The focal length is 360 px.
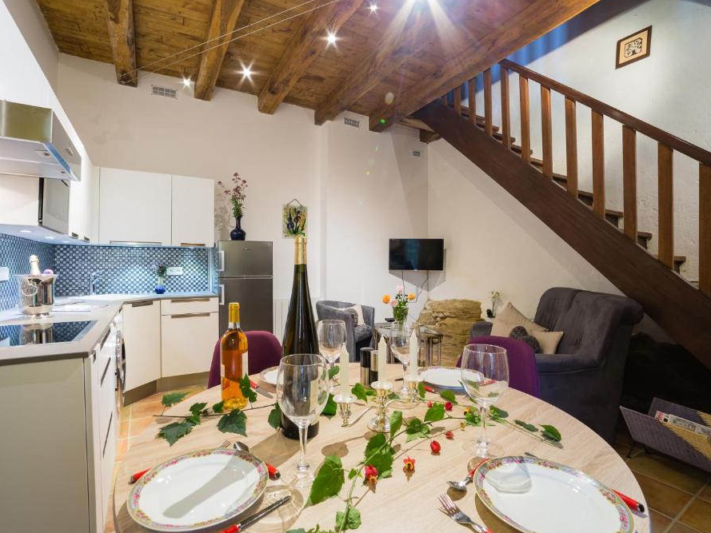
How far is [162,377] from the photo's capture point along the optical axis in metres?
3.49

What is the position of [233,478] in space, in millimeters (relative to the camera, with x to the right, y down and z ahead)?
(-233, 404, 678)

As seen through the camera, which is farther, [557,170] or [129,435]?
[557,170]

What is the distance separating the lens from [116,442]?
7.59ft

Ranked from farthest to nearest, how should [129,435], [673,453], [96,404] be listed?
[129,435], [673,453], [96,404]

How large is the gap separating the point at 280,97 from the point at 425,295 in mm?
3522

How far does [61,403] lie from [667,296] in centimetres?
346

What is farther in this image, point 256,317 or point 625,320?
point 256,317

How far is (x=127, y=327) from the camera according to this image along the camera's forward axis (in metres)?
3.16

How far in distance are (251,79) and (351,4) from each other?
1.95 meters

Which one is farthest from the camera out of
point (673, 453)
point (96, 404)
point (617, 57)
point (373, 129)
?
point (373, 129)

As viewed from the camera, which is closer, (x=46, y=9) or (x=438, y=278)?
(x=46, y=9)

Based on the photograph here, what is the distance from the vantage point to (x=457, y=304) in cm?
486

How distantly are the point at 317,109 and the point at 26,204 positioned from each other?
3.76 meters

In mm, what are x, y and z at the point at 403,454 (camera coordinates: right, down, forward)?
(113, 439, 830)

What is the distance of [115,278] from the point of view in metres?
3.77

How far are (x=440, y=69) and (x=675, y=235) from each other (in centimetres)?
275

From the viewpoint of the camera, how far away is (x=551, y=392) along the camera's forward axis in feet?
7.71

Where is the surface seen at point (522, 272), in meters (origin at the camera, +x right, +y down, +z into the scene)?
(2.01, 0.08, 4.28)

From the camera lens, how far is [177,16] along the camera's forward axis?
3.09 metres

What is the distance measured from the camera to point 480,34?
3.38 meters

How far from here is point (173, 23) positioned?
10.4 feet

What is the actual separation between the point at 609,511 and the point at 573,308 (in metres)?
2.74
